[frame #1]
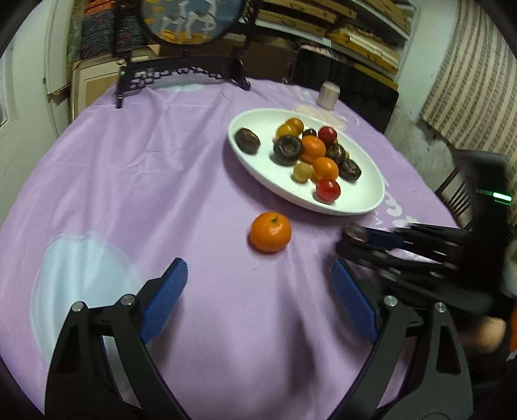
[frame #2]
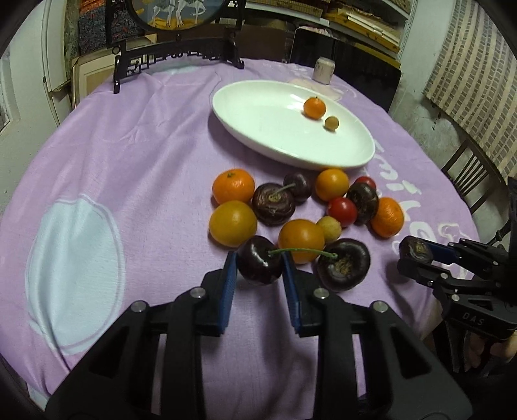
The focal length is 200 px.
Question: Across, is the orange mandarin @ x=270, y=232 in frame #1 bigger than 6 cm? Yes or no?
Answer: no

